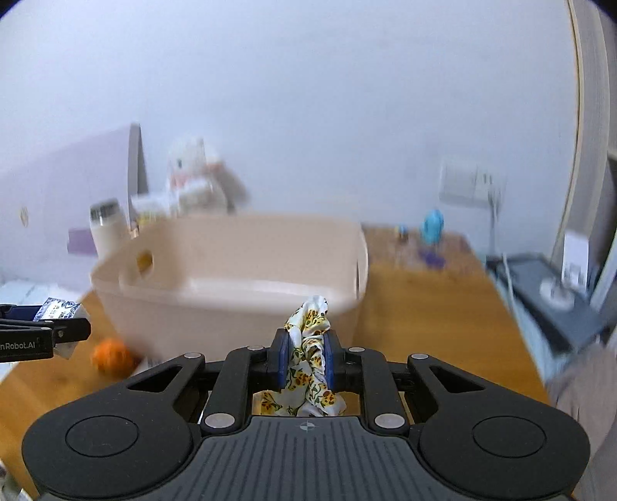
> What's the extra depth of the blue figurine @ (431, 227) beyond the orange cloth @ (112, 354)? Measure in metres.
0.290 m
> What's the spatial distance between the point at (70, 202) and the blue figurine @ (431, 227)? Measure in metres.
1.085 m
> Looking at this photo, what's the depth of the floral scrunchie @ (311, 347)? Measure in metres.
0.124 m
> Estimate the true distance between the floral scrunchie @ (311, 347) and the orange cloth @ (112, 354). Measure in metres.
0.290 m
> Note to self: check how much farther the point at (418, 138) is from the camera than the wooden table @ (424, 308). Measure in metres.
0.160 m
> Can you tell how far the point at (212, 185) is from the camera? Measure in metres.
0.617 m
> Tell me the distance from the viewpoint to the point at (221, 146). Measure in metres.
0.645 m
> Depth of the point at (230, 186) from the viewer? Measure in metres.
0.696 m
